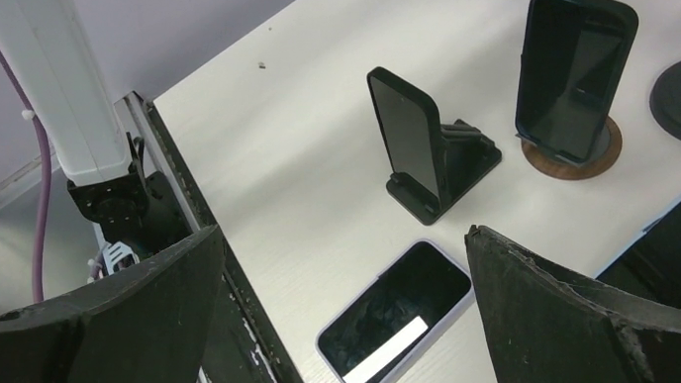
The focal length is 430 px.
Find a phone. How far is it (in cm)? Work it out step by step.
Pixel: (390, 323)
Edges: (337, 376), (452, 261)
Span in pixels = sqrt((452 - 337)^2 + (376 - 261)^2) = 163 px
Physical span ≈ 14.8 cm
Distance from the camera = focal length * physical span / span in pixels = 430 * 14.8 / 163 = 39.0 cm
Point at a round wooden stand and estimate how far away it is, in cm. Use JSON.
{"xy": [550, 167], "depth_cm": 42.6}
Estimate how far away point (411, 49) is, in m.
0.573
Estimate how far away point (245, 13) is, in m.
0.737
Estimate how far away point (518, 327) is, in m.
0.105
